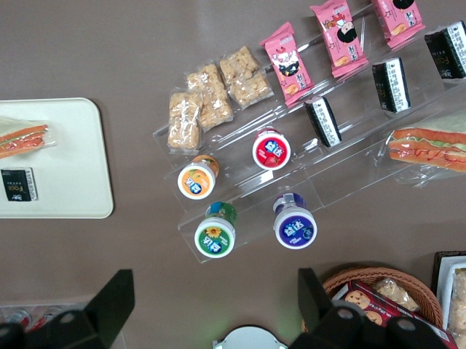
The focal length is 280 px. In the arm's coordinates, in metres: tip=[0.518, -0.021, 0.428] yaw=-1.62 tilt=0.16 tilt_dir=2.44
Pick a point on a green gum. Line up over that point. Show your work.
Green gum: at (216, 235)
Where the gripper would land: (252, 147)
Offset right in the image ≈ -0.039 m
Offset up in the image ≈ -0.083 m
Image right, in the arm's axes = (cos(yaw), sin(yaw)) = (cos(-1.62), sin(-1.62)) = (-0.049, -0.999)
Image up, in the arm's axes = (-sin(yaw), cos(yaw)) = (0.999, -0.049)
Move = offset right × image right + offset up × image up = -0.039 × (-0.049, -0.999) + (-0.083) × (0.999, -0.049) = (-0.081, 0.043) m
Target = tip + move = (0.518, -0.021) + (-0.081, 0.043) = (0.437, 0.022) m
Distance to move = √((-0.081)² + 0.043²) = 0.092 m
Already lined up (within 0.02 m)? 0.092 ≥ 0.02, so no
